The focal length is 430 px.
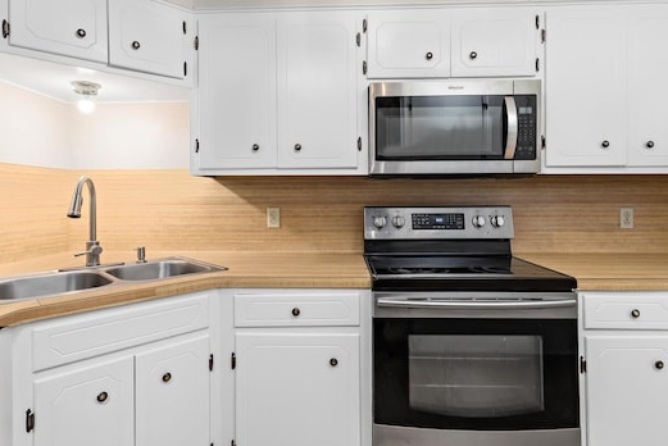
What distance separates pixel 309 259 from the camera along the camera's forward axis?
2070 millimetres

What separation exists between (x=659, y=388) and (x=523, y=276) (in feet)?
2.04

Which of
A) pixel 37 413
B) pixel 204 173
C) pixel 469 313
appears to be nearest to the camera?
pixel 37 413

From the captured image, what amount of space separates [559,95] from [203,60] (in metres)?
1.61

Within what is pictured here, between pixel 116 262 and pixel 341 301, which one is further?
pixel 116 262

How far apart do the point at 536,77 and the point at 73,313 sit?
2021 mm

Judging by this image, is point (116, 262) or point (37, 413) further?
point (116, 262)

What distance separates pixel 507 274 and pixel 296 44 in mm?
1341

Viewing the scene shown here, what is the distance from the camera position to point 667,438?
1602mm

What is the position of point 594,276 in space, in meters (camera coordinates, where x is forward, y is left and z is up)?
(1.63, -0.98, -0.20)

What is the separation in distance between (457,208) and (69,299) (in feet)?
5.54

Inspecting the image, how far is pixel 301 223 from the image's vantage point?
7.59ft

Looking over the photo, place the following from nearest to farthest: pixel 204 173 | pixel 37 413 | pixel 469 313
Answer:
pixel 37 413 → pixel 469 313 → pixel 204 173

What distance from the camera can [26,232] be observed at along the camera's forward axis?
2.06m

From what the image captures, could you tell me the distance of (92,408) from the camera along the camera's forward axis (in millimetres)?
1371

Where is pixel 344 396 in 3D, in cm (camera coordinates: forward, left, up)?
(167, -4, -67)

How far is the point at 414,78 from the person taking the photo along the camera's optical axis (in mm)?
1914

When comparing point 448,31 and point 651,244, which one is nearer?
point 448,31

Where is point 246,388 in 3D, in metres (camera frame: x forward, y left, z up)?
(1.68, 0.34, -0.64)

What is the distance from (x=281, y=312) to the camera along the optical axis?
5.50 ft

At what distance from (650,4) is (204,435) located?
2593mm

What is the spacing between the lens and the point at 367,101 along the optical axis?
1.92m

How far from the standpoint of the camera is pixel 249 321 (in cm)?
168
